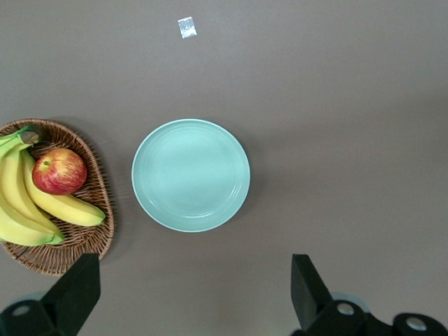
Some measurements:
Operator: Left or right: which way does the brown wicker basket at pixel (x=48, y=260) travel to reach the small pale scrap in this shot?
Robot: Right
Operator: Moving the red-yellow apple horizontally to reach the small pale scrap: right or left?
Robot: Right
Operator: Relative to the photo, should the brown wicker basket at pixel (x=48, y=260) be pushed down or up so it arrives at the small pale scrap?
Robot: Up
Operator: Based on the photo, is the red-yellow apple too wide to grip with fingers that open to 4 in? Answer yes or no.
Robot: No
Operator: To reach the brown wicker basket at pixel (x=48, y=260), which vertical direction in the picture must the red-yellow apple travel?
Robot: Down
